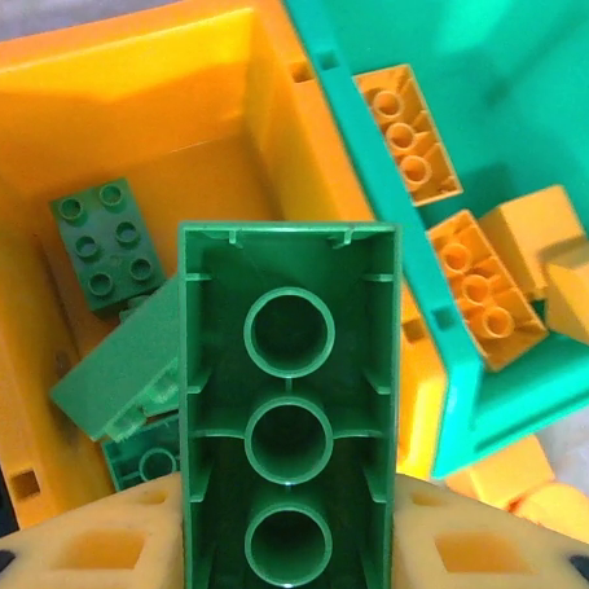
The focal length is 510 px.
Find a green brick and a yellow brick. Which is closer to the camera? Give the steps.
Green brick: pixel (256, 488), depth ~ 7.9 cm
Yellow brick: pixel (532, 227), depth ~ 21.2 cm
Compare the depths: 7.9 < 21.2
Answer: green brick
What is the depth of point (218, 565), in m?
0.08
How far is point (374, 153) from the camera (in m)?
0.16
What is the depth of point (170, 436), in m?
0.19
